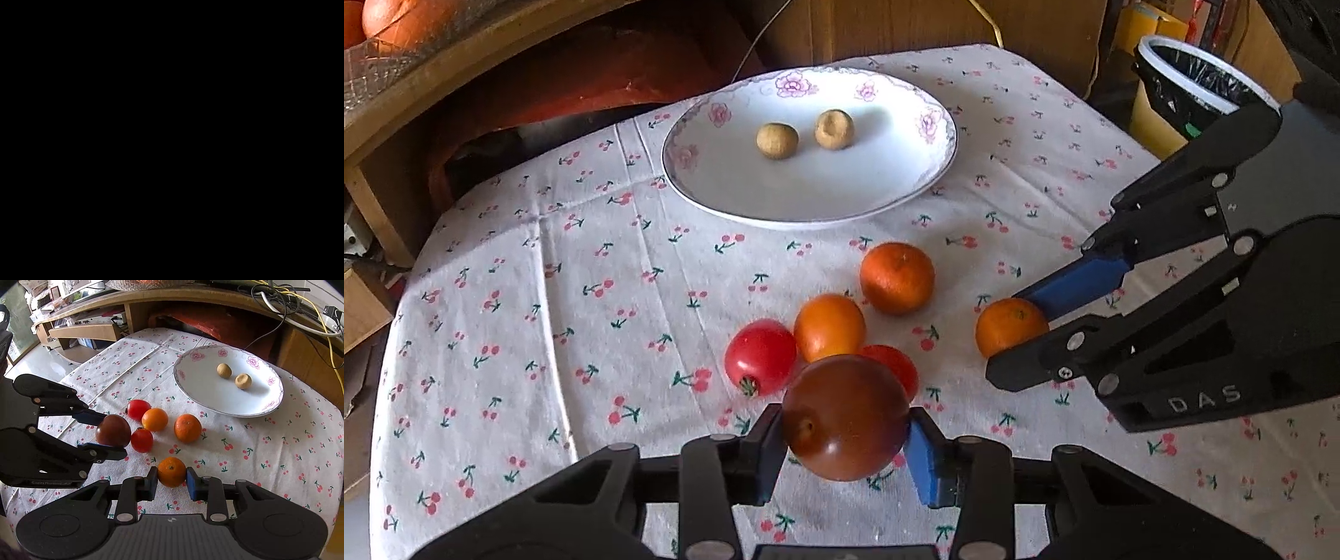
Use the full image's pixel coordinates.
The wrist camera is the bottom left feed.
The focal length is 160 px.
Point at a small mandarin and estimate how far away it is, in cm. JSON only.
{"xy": [171, 471], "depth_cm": 13.7}
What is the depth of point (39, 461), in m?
0.09
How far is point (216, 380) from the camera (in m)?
0.26
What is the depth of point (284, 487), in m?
0.15
